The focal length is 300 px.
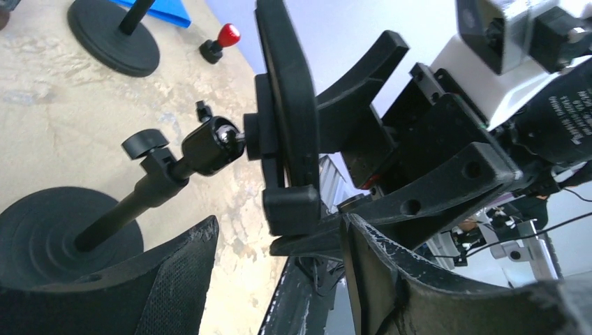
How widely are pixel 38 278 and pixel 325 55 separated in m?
0.650

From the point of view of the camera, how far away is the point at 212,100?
0.519 meters

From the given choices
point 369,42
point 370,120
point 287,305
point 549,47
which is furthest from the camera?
point 369,42

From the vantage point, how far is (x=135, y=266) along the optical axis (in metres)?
0.082

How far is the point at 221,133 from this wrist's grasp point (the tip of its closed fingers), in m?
0.058

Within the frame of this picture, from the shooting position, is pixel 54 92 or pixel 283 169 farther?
pixel 54 92

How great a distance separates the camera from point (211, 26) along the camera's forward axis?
0.639m

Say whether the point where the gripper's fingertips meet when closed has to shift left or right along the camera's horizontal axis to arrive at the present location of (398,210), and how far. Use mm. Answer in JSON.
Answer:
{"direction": "right", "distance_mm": 57}

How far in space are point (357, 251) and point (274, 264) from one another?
0.360 m

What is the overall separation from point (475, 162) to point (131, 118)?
37.0cm

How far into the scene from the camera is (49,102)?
0.293m

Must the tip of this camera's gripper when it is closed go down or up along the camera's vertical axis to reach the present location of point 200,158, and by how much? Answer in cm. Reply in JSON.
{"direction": "up", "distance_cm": 3.1}

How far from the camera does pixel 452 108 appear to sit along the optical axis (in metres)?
0.159

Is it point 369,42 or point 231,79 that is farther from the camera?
point 369,42

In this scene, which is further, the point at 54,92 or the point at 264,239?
the point at 264,239

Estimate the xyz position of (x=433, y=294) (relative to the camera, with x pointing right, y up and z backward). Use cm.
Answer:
(2.9, -2.7, -6.4)

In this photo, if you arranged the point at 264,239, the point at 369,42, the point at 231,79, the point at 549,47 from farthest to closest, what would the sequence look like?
1. the point at 369,42
2. the point at 231,79
3. the point at 264,239
4. the point at 549,47

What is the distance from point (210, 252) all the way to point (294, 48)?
8.7 centimetres

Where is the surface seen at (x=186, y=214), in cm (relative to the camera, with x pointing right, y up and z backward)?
(-14.1, -5.4, -36.9)

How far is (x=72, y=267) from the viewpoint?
0.238 m

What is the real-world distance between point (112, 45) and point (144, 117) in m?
0.094

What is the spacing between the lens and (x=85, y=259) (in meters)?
0.248

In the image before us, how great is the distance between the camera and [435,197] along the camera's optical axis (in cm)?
14.1

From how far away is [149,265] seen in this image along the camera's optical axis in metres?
0.082

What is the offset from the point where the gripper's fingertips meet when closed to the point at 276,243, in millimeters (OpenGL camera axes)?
(-6, -16, -19)

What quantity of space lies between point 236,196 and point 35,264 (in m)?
0.259

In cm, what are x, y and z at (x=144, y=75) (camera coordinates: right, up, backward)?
(-21.4, 13.0, -40.8)
